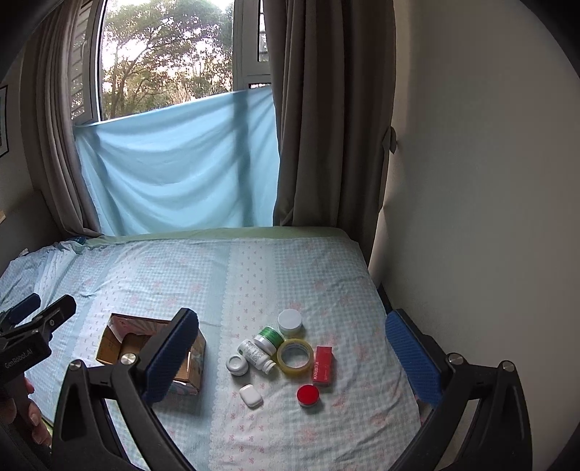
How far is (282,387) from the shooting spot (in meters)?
0.488

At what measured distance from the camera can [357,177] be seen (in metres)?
0.913

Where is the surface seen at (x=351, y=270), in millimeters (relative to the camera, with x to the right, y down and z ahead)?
(225, 81, 810)

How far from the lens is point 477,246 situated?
41.3 cm

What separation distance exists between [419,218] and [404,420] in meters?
0.636

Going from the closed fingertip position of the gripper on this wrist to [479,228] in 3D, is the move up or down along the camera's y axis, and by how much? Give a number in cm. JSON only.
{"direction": "up", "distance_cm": 8.6}

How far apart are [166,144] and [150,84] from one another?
365 millimetres

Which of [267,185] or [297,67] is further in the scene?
[267,185]

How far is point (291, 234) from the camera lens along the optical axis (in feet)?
3.166

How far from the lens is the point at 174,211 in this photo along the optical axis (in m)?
1.154

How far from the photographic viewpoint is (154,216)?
115.6 centimetres

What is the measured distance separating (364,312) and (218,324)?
0.460m

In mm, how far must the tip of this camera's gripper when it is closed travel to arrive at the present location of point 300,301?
586

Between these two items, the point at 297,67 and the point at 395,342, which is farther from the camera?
the point at 297,67

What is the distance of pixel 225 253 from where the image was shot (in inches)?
34.30

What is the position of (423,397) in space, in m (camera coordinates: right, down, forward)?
(0.055, 0.062, 0.063)

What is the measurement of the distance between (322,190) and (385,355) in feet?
2.300

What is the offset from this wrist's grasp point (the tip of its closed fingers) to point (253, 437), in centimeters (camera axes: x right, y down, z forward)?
(-8.8, 40.2, 24.3)

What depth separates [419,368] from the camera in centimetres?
7.2

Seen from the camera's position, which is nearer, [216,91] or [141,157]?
[216,91]

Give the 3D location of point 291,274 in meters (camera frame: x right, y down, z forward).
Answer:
(0.002, 0.091, 0.790)

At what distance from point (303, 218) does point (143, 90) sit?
3.638ft

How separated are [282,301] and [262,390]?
29.3 centimetres

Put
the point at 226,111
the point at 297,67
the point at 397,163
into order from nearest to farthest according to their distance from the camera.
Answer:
the point at 297,67, the point at 397,163, the point at 226,111

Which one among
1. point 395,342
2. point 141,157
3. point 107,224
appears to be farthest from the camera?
point 107,224

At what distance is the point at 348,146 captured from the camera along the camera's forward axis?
82.5 centimetres

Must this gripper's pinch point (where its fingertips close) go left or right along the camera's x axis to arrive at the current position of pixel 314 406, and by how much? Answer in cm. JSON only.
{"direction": "right", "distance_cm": 5.5}
